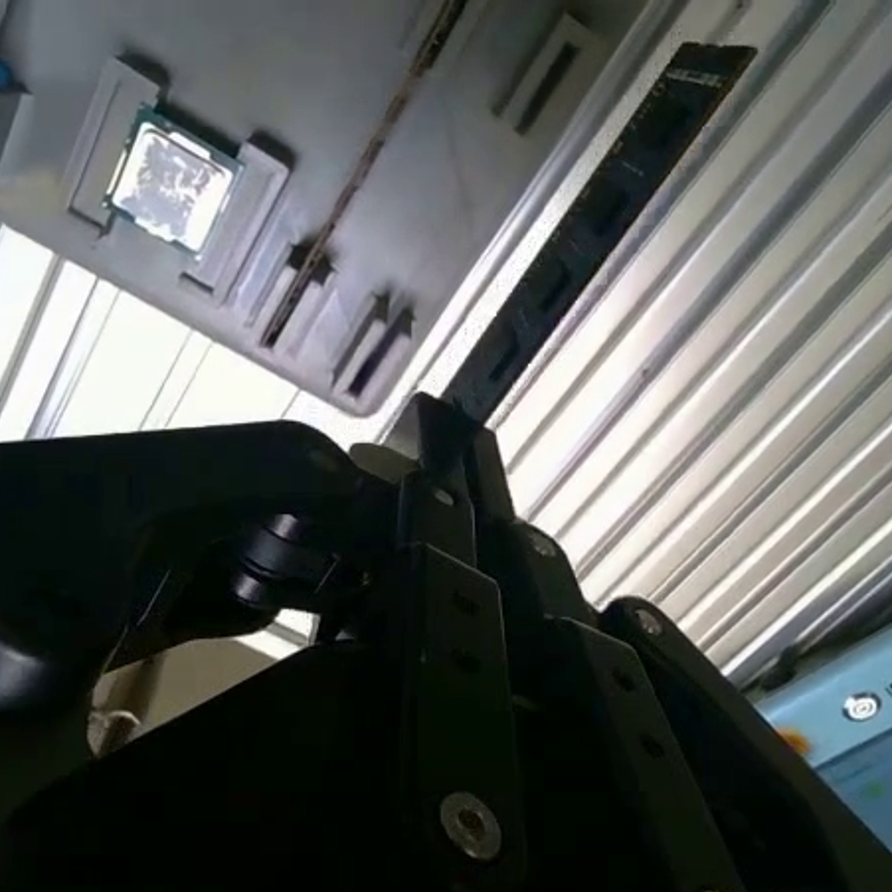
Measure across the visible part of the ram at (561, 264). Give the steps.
Real span ≈ 7.6 cm
Opposite edges: (459, 405), (722, 45)
Apparent span = √((722 − 459)² + (405 − 45)²) = 446 px
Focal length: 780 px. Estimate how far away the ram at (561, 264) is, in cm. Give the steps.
Distance = focal length × real span / apparent span = 780 × 7.6 / 446 = 13.3 cm
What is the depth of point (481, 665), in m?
0.083
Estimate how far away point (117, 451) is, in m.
0.092
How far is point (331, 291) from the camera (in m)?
0.287
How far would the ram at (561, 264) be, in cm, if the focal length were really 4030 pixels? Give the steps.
Distance = focal length × real span / apparent span = 4030 × 7.6 / 446 = 68.7 cm
